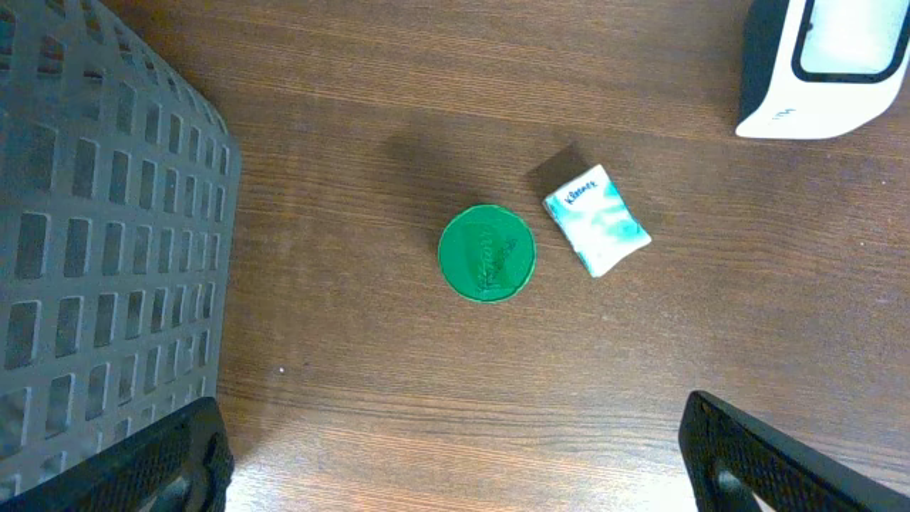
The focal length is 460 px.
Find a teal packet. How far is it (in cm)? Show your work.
Position in the image: (586, 206)
Edges: (570, 182), (621, 257)
Apparent span = √((621 - 570)² + (257 - 182)²) = 91 px
Real span ≈ 7.1 cm
Distance from the camera = focal length × real span / apparent span = 460 × 7.1 / 91 = 35.9 cm
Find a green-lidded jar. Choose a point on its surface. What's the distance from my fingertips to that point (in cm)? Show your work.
Where the fingertips would meet: at (451, 420), depth ≈ 9.5 cm
Green-lidded jar: at (488, 248), depth ≈ 31.0 cm
Forward = object depth - fingertip depth = 31.0 - 9.5 = 21.5 cm
Right of the fingertips ≈ 2.2 cm
Down from the fingertips ≈ -4.0 cm
Distance = √(forward² + right² + down²) = √(21.5² + 2.2² + (-4.0)²) = 22.0 cm
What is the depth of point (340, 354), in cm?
39.6
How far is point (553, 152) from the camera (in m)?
0.394
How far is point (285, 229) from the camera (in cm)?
40.0
